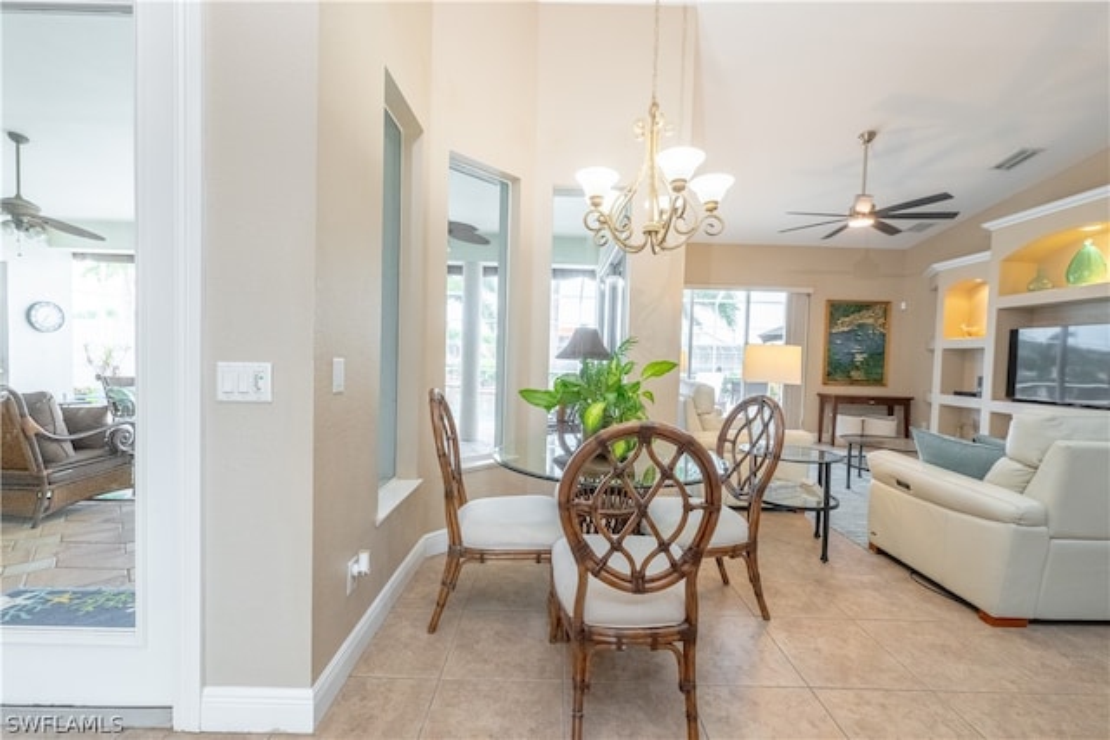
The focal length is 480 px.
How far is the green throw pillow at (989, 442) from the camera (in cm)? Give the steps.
Opposite edges: (973, 437), (1005, 446)
Real size: about 20.3 cm
Size in the image = sqrt((1005 - 973)^2 + (446 - 437)^2) = 33 px
Depth = focal length * real size / size in the image = 480 * 20.3 / 33 = 295.3 cm
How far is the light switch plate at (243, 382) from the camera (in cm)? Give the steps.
Opposite edges: (216, 382), (272, 382)
Real size: about 17.5 cm
Size in the image = 272 - 216 = 56 px
Depth = focal length * real size / size in the image = 480 * 17.5 / 56 = 150.0 cm
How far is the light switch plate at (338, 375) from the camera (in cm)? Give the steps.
Opposite edges: (338, 356), (338, 393)
Real size: about 13.0 cm
Size in the image = 393 - 356 = 37 px
Depth = focal length * real size / size in the image = 480 * 13.0 / 37 = 168.6 cm
